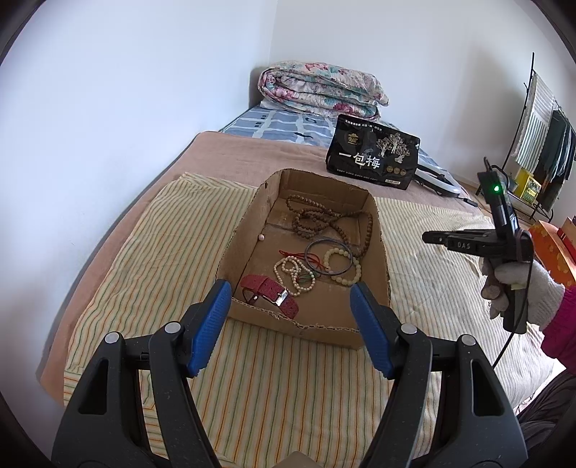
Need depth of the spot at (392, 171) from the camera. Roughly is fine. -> approximately 20 inches
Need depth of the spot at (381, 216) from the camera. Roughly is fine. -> approximately 17 inches
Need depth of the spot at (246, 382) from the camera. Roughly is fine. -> approximately 7 inches
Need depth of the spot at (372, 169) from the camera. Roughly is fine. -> approximately 21 inches
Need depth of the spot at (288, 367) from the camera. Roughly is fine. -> approximately 8 inches
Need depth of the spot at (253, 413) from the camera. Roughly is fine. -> approximately 6 inches
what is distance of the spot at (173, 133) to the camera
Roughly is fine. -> approximately 18 inches
